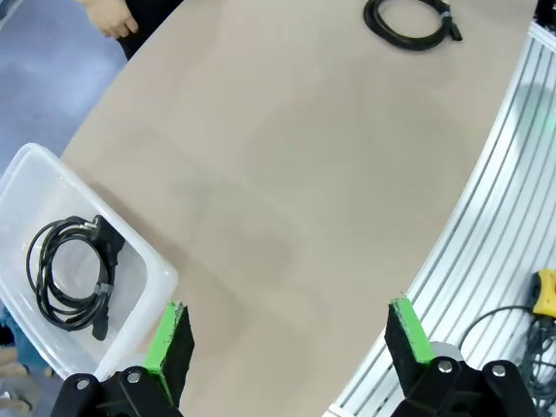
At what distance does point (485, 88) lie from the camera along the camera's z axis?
473 millimetres

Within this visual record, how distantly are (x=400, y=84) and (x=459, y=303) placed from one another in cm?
38.7

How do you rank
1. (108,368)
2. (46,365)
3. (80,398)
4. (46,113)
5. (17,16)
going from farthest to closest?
(17,16)
(46,113)
(46,365)
(108,368)
(80,398)

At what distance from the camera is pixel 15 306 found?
38.7 cm

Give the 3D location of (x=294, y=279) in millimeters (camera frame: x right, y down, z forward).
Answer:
(21, 92, 452)

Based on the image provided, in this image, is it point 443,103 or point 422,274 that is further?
point 422,274

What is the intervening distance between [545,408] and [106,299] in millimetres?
799

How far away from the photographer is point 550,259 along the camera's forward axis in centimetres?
53.6

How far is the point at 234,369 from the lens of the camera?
43.6 centimetres

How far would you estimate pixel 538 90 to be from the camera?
23.89 inches

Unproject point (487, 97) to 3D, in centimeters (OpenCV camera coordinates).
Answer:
(32.9, -17.8, 47.0)

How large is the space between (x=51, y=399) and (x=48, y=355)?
1512 millimetres

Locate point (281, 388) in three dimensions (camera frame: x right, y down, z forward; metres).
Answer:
(0.003, 0.236, 0.422)

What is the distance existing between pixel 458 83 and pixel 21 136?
2.220 meters

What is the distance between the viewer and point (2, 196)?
43.2 cm

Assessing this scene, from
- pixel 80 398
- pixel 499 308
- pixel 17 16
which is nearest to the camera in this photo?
pixel 80 398

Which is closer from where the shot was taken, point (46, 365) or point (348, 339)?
point (348, 339)

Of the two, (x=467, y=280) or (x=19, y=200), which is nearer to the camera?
(x=19, y=200)

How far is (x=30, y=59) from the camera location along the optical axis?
6.079 feet

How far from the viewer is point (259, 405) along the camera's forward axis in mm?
420

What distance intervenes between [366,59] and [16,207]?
24.13 inches

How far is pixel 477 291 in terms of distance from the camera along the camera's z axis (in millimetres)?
549

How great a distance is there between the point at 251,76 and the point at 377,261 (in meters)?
0.338
